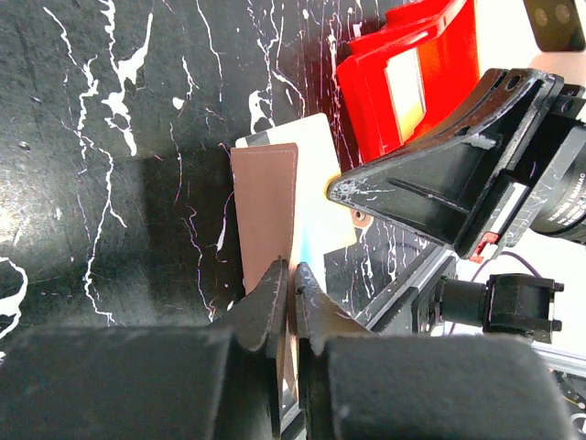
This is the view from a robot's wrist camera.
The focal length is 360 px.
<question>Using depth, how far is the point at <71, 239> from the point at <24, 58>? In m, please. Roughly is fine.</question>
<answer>0.07 meters.</answer>
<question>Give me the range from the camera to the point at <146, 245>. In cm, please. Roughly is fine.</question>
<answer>16 centimeters.</answer>
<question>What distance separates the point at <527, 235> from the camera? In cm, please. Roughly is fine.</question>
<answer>70 centimeters.</answer>
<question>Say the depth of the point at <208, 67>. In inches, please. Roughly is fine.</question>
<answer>7 inches.</answer>
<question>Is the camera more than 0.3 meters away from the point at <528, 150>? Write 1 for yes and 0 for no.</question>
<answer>0</answer>
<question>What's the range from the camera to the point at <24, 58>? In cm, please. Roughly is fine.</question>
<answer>12 centimeters.</answer>
